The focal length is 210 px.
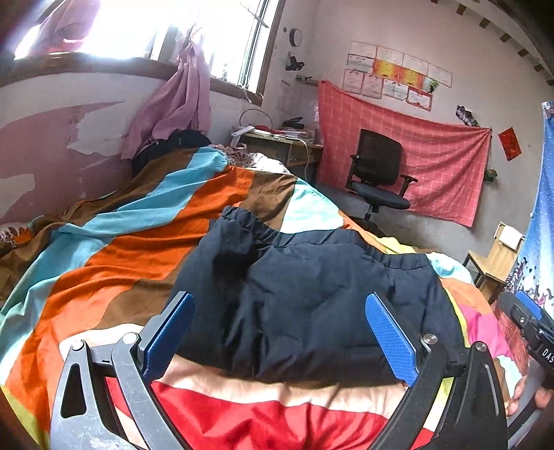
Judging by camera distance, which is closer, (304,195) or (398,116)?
(304,195)

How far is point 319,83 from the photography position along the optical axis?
1.68 m

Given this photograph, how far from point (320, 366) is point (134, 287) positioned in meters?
0.30

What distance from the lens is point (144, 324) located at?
225 millimetres

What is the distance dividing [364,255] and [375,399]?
0.764 feet

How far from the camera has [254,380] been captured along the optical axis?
0.23 meters

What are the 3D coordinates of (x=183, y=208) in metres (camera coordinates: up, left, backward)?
(0.062, 0.244, -0.510)

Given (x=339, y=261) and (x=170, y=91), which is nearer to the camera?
(x=339, y=261)

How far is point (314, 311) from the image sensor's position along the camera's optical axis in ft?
0.84

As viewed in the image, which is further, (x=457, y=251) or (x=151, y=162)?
(x=457, y=251)

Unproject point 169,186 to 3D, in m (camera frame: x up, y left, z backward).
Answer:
(0.134, 0.312, -0.549)

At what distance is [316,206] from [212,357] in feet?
2.01

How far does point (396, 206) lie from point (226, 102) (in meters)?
1.35

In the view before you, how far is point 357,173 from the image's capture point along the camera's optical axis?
1.75 meters

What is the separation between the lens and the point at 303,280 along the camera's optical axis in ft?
0.92

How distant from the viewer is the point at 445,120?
1.38m

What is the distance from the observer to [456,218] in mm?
1655
